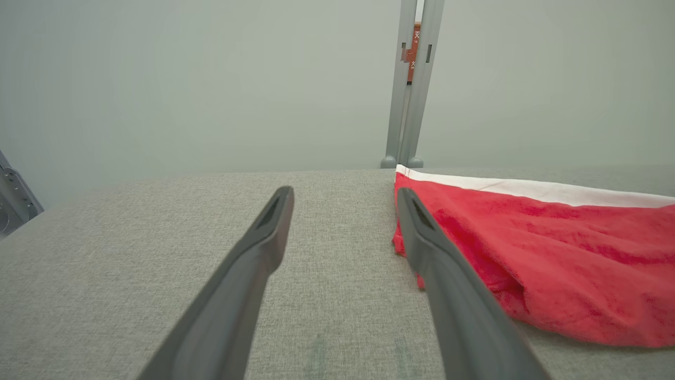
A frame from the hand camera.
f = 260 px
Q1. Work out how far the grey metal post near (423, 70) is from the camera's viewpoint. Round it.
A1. 55 cm

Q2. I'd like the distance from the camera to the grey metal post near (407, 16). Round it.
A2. 50 cm

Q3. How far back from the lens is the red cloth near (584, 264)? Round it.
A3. 16 cm

